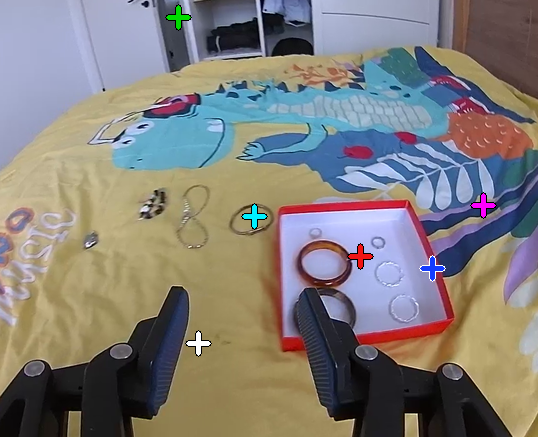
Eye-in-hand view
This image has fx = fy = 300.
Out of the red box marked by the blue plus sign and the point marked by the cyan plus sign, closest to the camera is the red box marked by the blue plus sign.
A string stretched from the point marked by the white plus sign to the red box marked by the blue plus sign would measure 31.0cm.
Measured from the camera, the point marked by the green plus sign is 164.7cm away.
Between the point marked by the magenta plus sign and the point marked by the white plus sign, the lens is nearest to the point marked by the white plus sign.
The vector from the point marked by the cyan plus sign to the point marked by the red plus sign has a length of 17.9cm.
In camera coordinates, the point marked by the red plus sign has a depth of 40.8cm.
